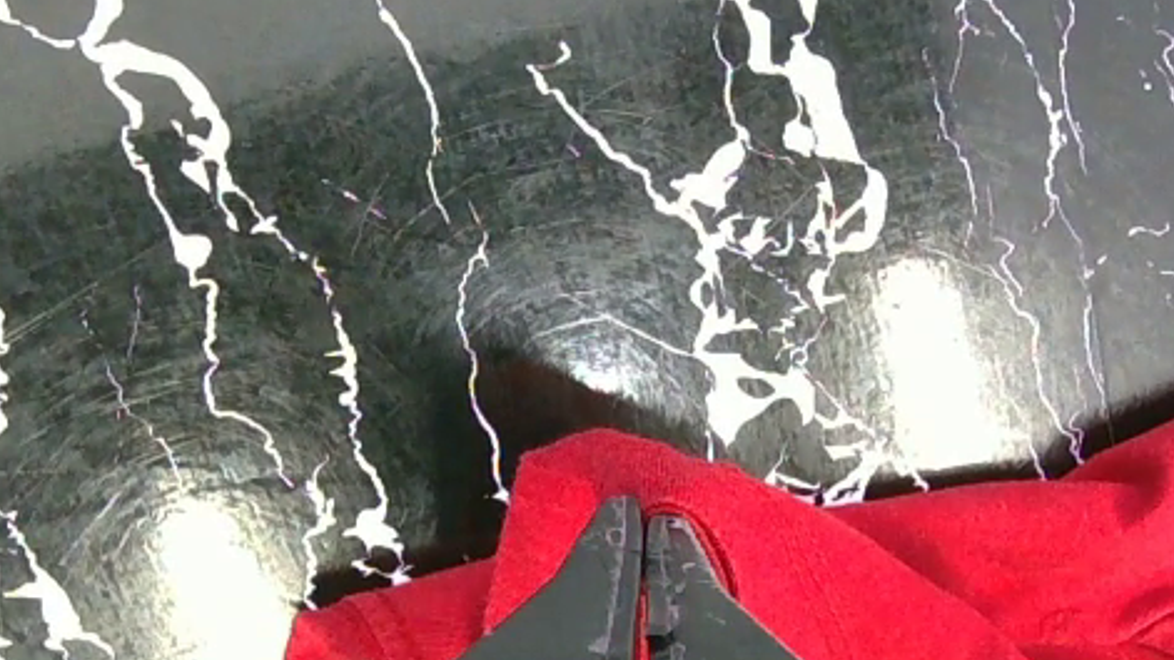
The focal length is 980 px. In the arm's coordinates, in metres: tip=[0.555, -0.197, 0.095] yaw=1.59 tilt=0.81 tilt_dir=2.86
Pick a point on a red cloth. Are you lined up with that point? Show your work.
Red cloth: pixel (1055, 551)
Going straight down, the gripper lands at: (576, 478)
Error right in the image: about 0.121 m
Error up in the image: about -0.024 m
Image right, in the arm's axes = (cos(yaw), sin(yaw)) = (cos(1.59), sin(1.59)) = (-0.019, 1.000)
Image up, in the arm's axes = (-sin(yaw), cos(yaw)) = (-1.000, -0.019)
Move = error right * image right + error up * image up = 0.121 * (-0.019, 1.000) + (-0.024) * (-1.000, -0.019) = (0.022, 0.121) m
Target = tip + move = (0.555, -0.197) + (0.022, 0.121) = (0.577, -0.076) m
Length of the move = sqrt(0.022^2 + 0.121^2) = 0.123 m
Lined up (within 0.02 m)? 0.123 >= 0.02, so no
